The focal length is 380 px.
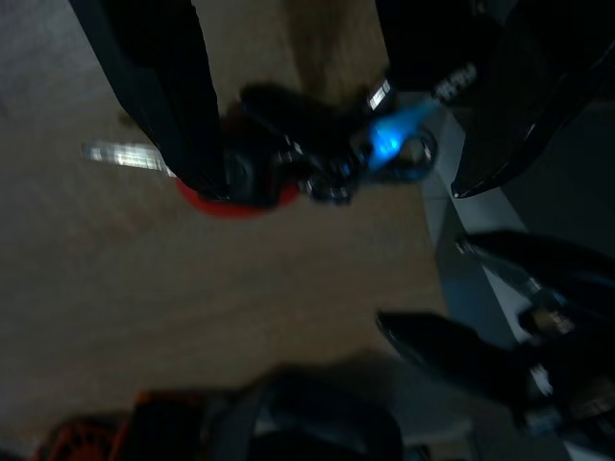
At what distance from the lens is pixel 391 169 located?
0.148 m

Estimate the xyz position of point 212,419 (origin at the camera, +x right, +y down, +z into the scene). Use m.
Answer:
(-0.082, 0.155, 0.320)

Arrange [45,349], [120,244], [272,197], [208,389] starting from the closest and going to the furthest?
[272,197], [120,244], [45,349], [208,389]

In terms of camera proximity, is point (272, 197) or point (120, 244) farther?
point (120, 244)

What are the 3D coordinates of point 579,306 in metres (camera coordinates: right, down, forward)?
(0.083, 0.021, 0.115)

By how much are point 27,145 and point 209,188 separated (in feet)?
0.352

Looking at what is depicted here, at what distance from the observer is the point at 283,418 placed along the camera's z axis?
272 millimetres

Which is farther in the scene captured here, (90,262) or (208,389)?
(208,389)

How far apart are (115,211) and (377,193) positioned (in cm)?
12.1

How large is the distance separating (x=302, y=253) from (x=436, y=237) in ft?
0.227

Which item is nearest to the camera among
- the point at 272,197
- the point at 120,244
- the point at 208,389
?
the point at 272,197

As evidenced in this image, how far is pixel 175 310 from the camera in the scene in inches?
9.18

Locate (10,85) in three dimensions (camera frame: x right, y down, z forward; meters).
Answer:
(-0.106, -0.054, 0.133)

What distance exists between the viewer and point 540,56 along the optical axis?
2.71 inches

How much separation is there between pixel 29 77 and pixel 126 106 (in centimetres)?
9.4

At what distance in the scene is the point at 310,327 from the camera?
9.82 inches

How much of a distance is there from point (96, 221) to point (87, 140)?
0.152ft

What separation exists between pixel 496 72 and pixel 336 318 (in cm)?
18.3

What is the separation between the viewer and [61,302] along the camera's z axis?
226 millimetres

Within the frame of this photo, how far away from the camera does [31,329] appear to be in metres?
0.249

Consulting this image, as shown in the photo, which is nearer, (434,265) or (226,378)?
(434,265)

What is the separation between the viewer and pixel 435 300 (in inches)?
8.96

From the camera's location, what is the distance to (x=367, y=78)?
0.435 feet
